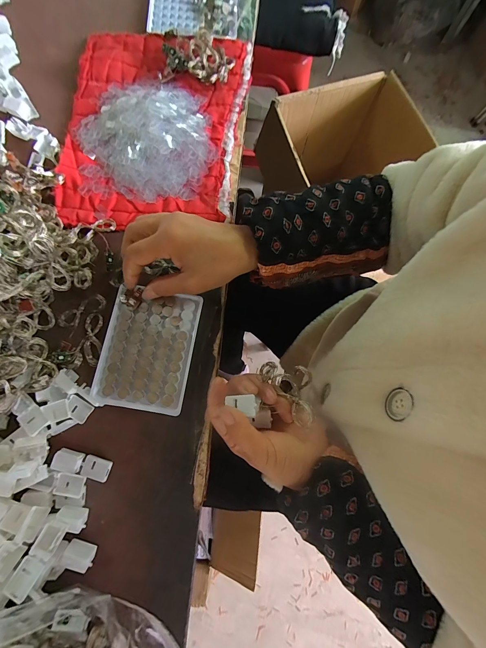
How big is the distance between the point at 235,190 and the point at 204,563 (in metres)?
0.891

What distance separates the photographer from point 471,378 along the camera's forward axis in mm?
169

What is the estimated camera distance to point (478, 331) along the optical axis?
0.168m

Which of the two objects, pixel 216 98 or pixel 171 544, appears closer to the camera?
pixel 171 544

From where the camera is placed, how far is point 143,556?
0.892 ft

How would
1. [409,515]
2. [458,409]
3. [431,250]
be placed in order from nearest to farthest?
1. [458,409]
2. [409,515]
3. [431,250]

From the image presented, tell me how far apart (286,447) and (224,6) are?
614 mm

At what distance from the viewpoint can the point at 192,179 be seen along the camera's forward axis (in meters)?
0.361

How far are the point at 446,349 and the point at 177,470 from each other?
0.872 ft

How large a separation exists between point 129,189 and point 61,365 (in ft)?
0.737

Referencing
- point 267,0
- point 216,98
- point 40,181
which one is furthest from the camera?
point 267,0

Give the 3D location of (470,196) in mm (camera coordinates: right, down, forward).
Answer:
(180, -101, 222)

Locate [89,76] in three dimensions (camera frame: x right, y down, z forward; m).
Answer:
(-0.207, -0.335, 0.381)

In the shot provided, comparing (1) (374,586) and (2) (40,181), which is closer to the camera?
(1) (374,586)

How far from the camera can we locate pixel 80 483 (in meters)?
0.284

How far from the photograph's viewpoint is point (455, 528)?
17.0 centimetres

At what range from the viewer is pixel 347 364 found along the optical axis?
0.872ft

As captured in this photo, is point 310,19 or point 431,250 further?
point 310,19

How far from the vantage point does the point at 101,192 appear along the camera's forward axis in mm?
349

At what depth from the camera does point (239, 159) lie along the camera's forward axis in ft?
1.237

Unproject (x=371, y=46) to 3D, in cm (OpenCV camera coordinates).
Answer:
(63.2, -136.7, 138.6)

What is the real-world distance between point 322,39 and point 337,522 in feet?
3.330

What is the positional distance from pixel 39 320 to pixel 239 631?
1097mm
